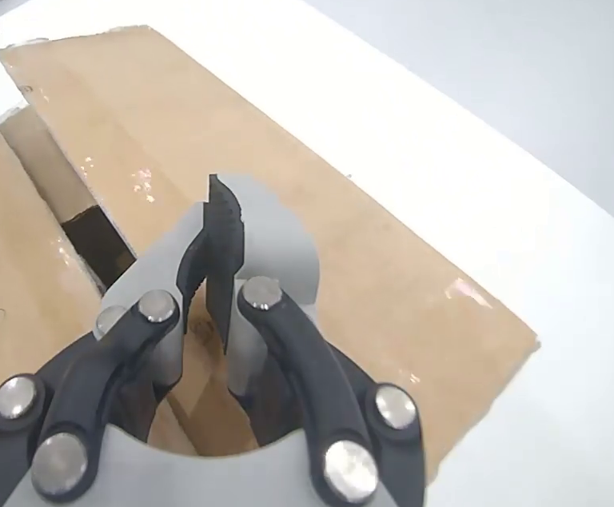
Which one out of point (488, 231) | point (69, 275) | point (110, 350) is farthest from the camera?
point (488, 231)

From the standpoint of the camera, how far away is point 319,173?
207 millimetres

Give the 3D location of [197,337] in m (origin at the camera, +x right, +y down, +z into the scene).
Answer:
(-0.044, 0.034, 0.151)

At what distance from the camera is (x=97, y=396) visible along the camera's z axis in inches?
2.42

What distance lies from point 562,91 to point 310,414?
4.915 feet

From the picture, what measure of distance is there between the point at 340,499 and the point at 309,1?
5.549 feet

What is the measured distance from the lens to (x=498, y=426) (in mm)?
319

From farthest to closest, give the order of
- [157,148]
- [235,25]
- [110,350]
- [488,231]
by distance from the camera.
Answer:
[235,25]
[488,231]
[157,148]
[110,350]

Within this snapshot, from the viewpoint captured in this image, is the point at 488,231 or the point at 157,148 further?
the point at 488,231

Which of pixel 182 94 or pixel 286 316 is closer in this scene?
pixel 286 316

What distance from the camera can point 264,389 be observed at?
8.5 cm

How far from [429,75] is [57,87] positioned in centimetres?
129.0

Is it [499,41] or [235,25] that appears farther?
[499,41]

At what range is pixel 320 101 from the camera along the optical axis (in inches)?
17.12

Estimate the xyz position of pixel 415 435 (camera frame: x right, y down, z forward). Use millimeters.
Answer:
(17, 31, 74)

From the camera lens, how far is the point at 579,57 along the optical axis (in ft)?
4.310

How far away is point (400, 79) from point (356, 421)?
44.5 centimetres

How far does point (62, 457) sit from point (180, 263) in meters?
0.051

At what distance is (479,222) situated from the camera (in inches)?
14.97

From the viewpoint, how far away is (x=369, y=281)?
0.183 m

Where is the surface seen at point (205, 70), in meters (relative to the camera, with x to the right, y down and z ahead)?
(-0.068, -0.122, 0.240)

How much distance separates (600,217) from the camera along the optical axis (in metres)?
0.383

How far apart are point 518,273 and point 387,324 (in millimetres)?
232
